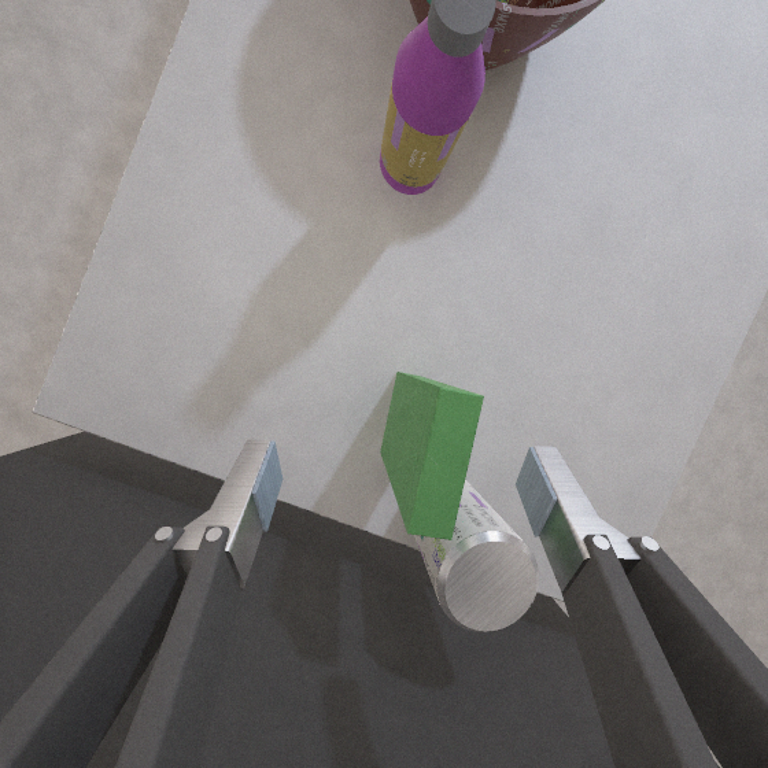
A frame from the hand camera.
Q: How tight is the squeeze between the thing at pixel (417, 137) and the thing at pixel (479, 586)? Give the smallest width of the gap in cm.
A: 25 cm.
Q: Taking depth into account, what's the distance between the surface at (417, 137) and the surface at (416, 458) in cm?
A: 20 cm.
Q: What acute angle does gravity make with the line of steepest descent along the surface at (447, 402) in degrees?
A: 90 degrees.
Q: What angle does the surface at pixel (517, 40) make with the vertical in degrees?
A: 19 degrees.
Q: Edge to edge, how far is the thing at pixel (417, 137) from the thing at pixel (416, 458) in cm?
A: 15 cm.
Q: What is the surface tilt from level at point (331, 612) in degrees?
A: 90 degrees.
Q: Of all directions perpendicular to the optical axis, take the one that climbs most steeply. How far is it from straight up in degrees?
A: 82 degrees.
